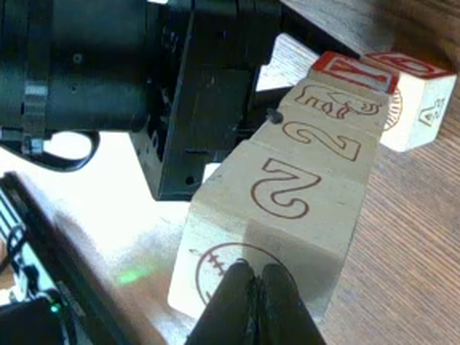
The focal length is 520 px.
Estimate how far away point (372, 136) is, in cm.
13.7
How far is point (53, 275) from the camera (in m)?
0.47
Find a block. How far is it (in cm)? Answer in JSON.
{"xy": [417, 104], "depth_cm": 18.8}
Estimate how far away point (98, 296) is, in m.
0.47
